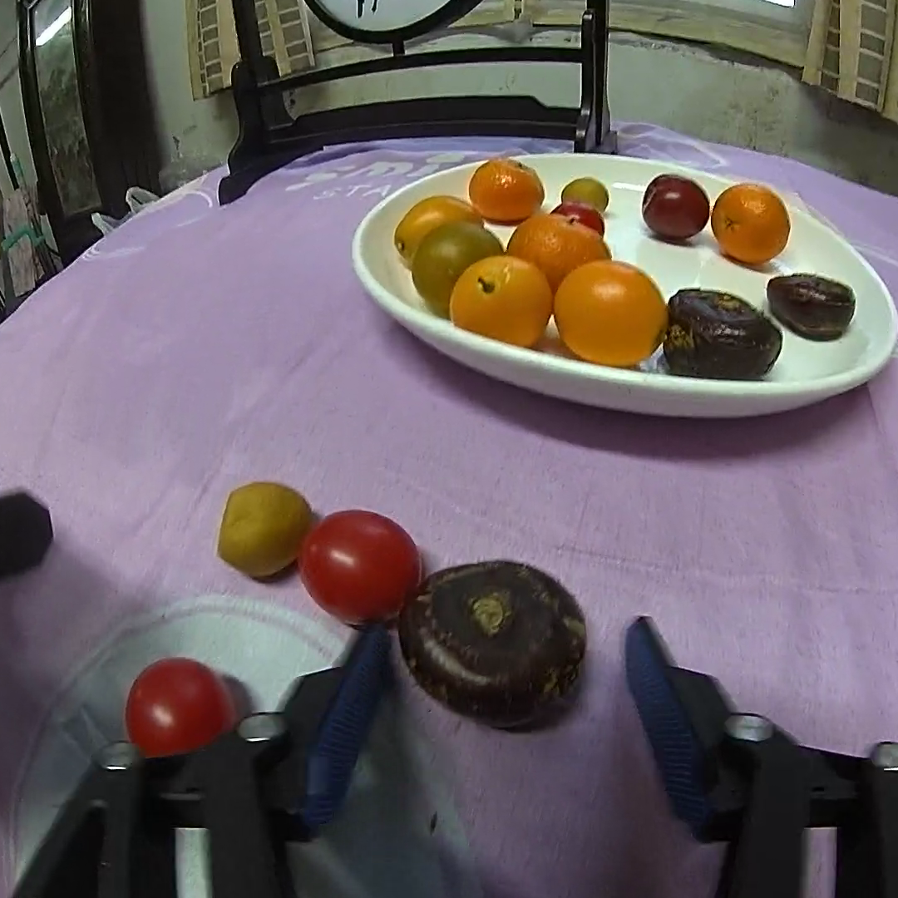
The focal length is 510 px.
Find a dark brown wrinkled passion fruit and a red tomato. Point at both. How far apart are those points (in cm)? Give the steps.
Dark brown wrinkled passion fruit: pixel (493, 638), depth ≈ 10.7 cm
Red tomato: pixel (359, 564), depth ≈ 11.4 cm
Gap in the image plane ≈ 3.4 cm
Depth gap = 11.4 - 10.7 = 0.7 cm
Straight-line distance = sqrt(gap in the image plane^2 + depth gap^2) = sqrt(3.4^2 + 0.7^2) = 3.5 cm
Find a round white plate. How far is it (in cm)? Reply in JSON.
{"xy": [525, 365], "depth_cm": 14.0}
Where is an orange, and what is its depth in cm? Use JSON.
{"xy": [609, 308], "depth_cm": 15.4}
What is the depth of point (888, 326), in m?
0.16
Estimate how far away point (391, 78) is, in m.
0.81
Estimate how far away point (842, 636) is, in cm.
11.9
